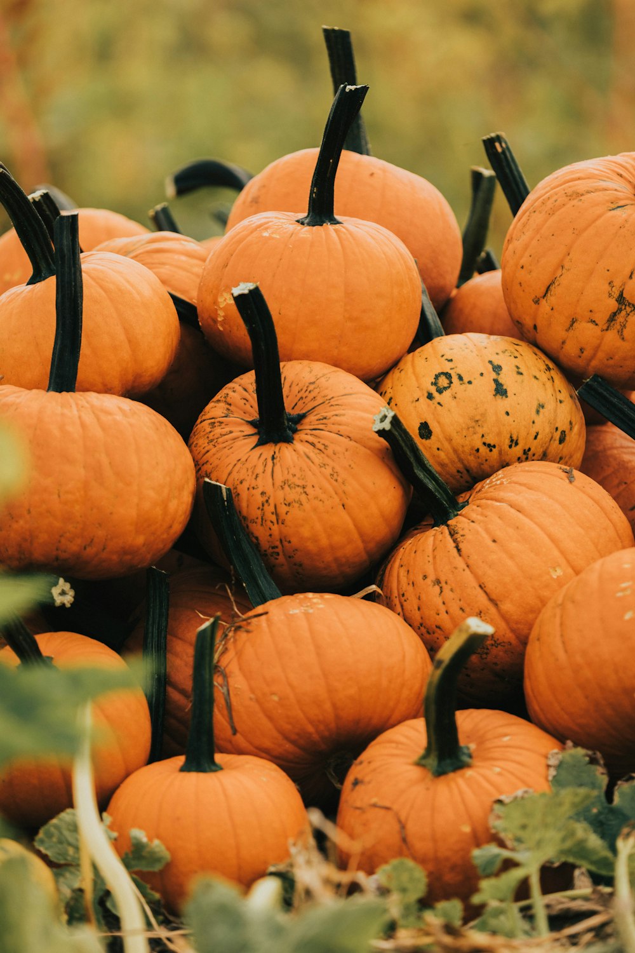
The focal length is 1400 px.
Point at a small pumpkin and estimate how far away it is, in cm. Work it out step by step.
Pixel: (209, 802)
Edge pixels: (178, 911), (201, 628)
Size in the image = sqrt((201 - 178)**2 + (911 - 628)**2) = 284 px
Physical size ~ 19.1 cm
Distance from the camera = focal length * physical size / size in the image = 1400 * 19.1 / 284 = 94.2 cm
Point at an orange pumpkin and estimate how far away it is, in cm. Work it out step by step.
Pixel: (298, 464)
Edge pixels: (235, 290), (349, 581)
Size in the image = sqrt((349 - 235)**2 + (581 - 290)**2) = 313 px
Physical size ~ 25.1 cm
Distance from the camera = focal length * physical size / size in the image = 1400 * 25.1 / 313 = 112.3 cm
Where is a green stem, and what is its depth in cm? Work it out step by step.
Pixel: (156, 654)
Edge pixels: (156, 570), (156, 760)
Size in the image = 760 - 570 = 190 px
Physical size ~ 14.8 cm
Distance from the camera = focal length * physical size / size in the image = 1400 * 14.8 / 190 = 109.1 cm
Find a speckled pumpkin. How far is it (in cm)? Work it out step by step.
Pixel: (484, 406)
Edge pixels: (381, 383), (583, 429)
Size in the image = sqrt((583 - 381)**2 + (429 - 383)**2) = 207 px
Physical size ~ 17.5 cm
Distance from the camera = focal length * physical size / size in the image = 1400 * 17.5 / 207 = 118.4 cm
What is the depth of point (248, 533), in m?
1.11
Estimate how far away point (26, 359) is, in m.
1.12
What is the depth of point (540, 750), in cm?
97.0
